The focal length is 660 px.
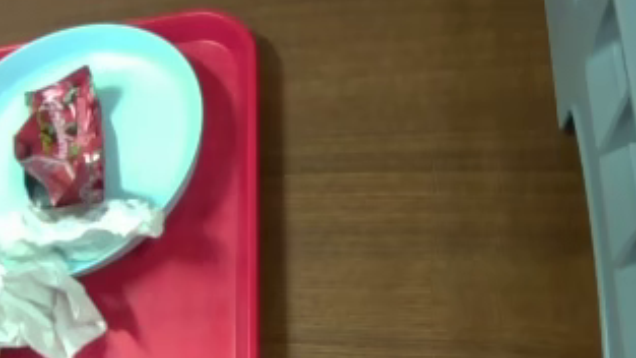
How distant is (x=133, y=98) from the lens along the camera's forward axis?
0.417m

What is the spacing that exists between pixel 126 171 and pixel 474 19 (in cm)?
22.9

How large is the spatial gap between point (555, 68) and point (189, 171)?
21.0cm

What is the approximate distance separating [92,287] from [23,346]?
0.049 m

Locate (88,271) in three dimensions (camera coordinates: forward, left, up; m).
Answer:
(0.345, 0.123, -0.050)

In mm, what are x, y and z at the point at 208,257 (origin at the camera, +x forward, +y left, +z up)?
(358, 60, -43)

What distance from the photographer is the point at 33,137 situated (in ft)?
1.264

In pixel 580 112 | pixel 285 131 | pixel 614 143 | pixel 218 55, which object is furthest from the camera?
pixel 218 55

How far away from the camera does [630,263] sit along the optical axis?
0.257 metres

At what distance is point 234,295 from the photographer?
343 millimetres

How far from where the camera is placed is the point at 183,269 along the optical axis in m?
0.357

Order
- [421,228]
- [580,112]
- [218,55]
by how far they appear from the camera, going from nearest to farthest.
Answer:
[580,112] → [421,228] → [218,55]

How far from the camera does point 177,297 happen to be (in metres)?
0.349

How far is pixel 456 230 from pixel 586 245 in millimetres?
63

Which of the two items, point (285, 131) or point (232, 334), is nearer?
point (232, 334)

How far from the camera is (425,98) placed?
1.275ft

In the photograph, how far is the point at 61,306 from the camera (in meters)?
0.334

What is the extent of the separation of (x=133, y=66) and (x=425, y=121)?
0.623 feet

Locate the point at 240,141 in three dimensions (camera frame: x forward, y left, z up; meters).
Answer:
(0.386, 0.045, 0.021)

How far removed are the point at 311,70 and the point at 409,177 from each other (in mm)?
100

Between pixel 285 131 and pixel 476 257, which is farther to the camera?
pixel 285 131

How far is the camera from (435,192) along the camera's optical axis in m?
0.356

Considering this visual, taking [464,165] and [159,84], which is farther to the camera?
[159,84]
